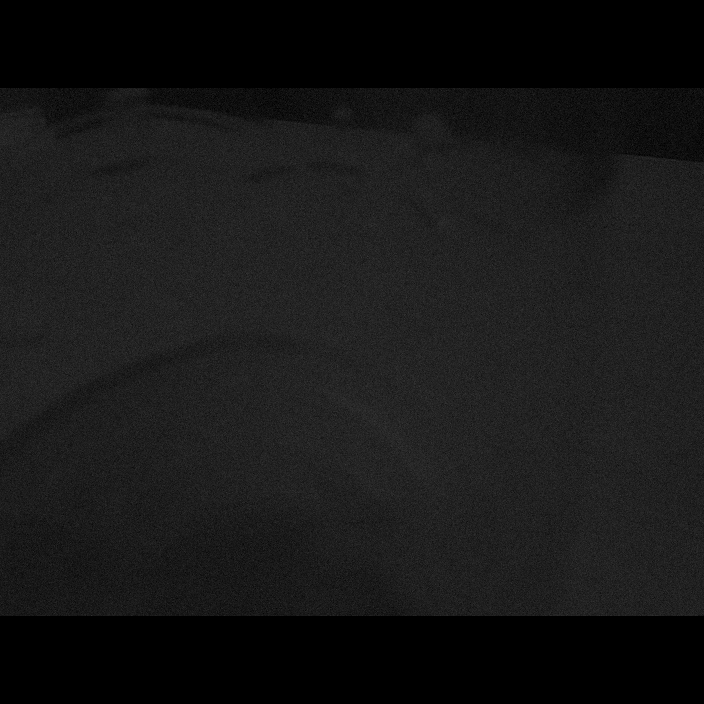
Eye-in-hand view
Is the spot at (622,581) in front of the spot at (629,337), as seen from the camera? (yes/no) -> yes
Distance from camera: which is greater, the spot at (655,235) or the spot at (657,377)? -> My answer is the spot at (655,235).
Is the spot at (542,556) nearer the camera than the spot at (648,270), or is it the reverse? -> Closer: the spot at (542,556)
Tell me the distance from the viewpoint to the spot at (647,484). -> About 239 mm.
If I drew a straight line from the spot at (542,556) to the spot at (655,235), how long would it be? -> They're about 302 mm apart.
